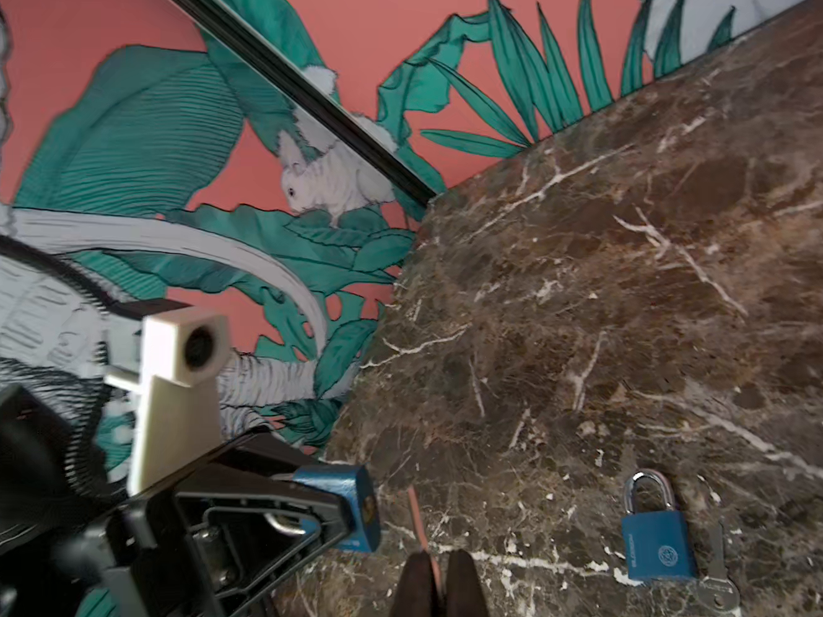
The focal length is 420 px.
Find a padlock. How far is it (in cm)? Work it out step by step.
Location: (658, 551)
Edge pixels: (622, 531), (684, 522)
Apparent size = √((684 - 622)² + (531 - 522)²) = 63 px
Real size ≈ 3.6 cm
Distance from the camera = focal length × real size / apparent size = 420 × 3.6 / 63 = 24.0 cm
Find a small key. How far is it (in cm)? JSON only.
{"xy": [716, 588], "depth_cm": 22.9}
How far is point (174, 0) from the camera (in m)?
0.648
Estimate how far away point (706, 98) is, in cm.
39.2
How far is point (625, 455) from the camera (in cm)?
30.2
